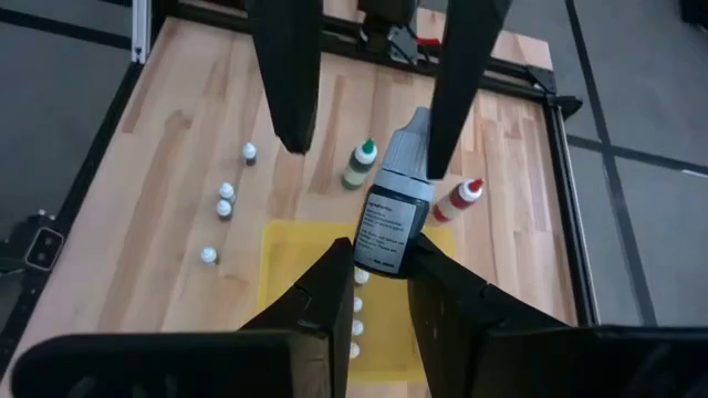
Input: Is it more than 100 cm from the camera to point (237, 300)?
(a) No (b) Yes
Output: a
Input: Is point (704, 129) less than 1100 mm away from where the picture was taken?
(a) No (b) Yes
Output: a
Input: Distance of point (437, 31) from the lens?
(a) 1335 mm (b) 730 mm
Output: b
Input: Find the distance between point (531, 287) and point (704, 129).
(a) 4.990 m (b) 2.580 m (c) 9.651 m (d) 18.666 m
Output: b
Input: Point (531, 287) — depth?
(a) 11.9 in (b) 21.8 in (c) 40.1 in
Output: b
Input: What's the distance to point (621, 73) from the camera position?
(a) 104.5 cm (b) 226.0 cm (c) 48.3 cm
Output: b
